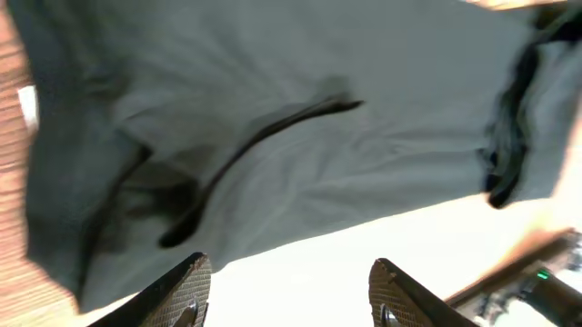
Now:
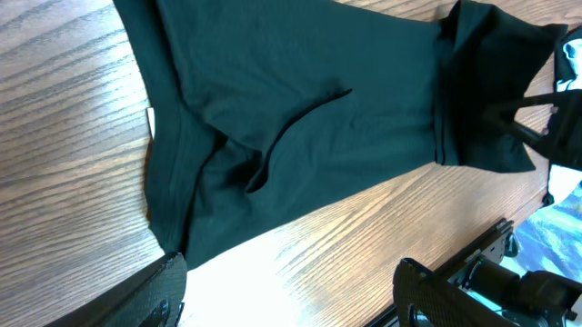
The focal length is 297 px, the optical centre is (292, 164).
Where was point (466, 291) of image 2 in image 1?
[519, 302]
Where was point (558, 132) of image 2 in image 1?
out of view
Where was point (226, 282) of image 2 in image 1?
[280, 276]
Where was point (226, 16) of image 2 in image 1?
out of view
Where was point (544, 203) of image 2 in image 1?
out of view
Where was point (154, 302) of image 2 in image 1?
on the gripper
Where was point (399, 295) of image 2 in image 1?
on the gripper
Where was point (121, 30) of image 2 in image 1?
out of view
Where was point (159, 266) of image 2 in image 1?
on the gripper
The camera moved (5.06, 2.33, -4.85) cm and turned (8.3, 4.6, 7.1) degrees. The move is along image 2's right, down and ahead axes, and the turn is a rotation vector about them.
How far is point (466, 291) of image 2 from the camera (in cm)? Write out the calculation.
Match in image 1: (519, 302)
Lens distortion: small
With the camera's turn undone = (519, 302) rotated by (-8.3, -4.6, -7.1) degrees = (516, 319)
Disparity in x = 516 − 466 = 50 px
Pixels from centre = 516 − 292 = 224 px
Depth = (focal length × move right − pixels from centre × move ahead) / disparity = (297 × 5.06 − 224 × (-4.85)) / 50 = (1502.82 − (-1086.4)) / 50 = 2589.22 / 50 = 51.8 cm
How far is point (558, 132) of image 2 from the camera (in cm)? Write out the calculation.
Match in image 1: out of view, so can't triangulate
Depth by eye ≈ 27.2 cm
